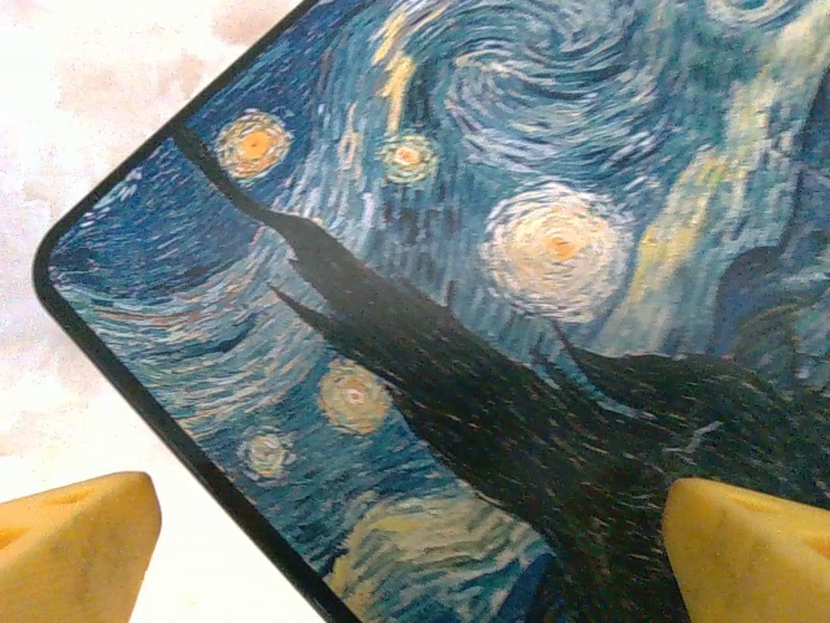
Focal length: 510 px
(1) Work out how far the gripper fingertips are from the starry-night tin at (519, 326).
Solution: About 4.1 centimeters from the starry-night tin at (519, 326).
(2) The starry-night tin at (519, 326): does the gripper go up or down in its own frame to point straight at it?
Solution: Move up.
